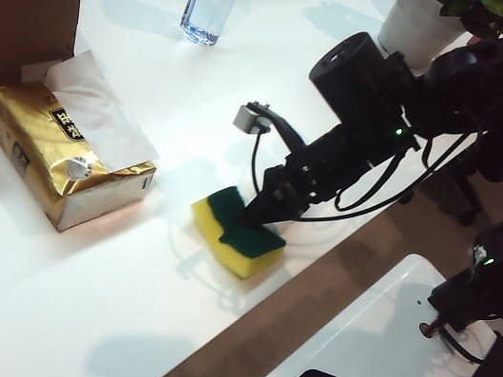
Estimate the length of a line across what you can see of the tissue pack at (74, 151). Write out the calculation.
Actual size ≈ 14.1 cm
Edges: (29, 83), (113, 209)
Apparent size = √((113 − 29)² + (209 − 83)²) = 151 px
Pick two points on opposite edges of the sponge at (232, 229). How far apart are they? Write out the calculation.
Actual size ≈ 10.4 cm
Edges: (204, 198), (266, 267)
Apparent size = √((266 − 204)² + (267 − 198)²) = 93 px
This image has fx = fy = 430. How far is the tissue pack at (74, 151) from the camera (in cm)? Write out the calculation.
Distance = focal length × actual size ÷ apparent size = 430 × 14.1 ÷ 151 = 40.2 cm
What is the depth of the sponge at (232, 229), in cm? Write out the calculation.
Distance = focal length × actual size ÷ apparent size = 430 × 10.4 ÷ 93 = 48.1 cm
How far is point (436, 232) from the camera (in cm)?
198.1
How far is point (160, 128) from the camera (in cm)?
53.5
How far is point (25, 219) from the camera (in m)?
0.406
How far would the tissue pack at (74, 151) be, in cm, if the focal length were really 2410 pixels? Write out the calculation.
Distance = focal length × actual size ÷ apparent size = 2410 × 14.1 ÷ 151 = 225.0 cm
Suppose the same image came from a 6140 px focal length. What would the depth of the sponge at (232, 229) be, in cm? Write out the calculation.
Distance = focal length × actual size ÷ apparent size = 6140 × 10.4 ÷ 93 = 686.6 cm
